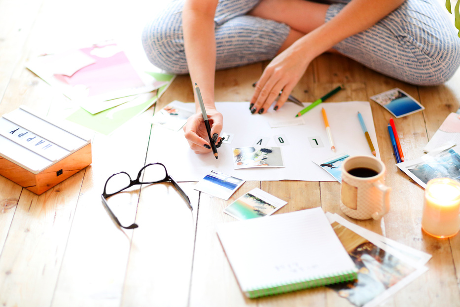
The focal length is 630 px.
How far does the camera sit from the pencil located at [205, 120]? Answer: 1.21 metres
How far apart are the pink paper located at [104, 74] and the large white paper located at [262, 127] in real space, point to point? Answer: 0.45 metres
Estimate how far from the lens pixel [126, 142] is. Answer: 1.32 metres
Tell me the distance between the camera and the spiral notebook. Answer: 1.04 metres
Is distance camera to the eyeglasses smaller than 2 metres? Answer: Yep
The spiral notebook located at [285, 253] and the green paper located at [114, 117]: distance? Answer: 0.55 metres
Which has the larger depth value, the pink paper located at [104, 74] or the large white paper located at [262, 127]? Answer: The pink paper
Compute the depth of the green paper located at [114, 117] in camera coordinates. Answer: 1.40 metres
